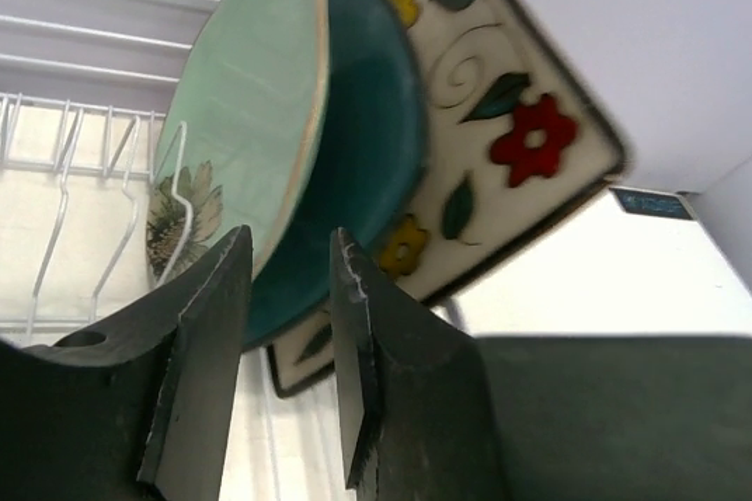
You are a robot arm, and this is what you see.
> What's the left-right separation from the fingertips to the mint-green plate at (250,96), in millimeters? Spell it out.
Left twenty-four millimetres.
> what sideways move puts the gripper in line with the teal plate at (369,166), in millimeters? Spell it out.
Right twenty-nine millimetres.
> How far must the jaws travel forward to reach the level of the mint-green plate at (250,96), in millimeters? Spell it out.
One hundred sixteen millimetres.
> Looking down from my wrist, is the cream floral plate at (525,148) off to my left? Write 1 for yes and 0 for no.
0
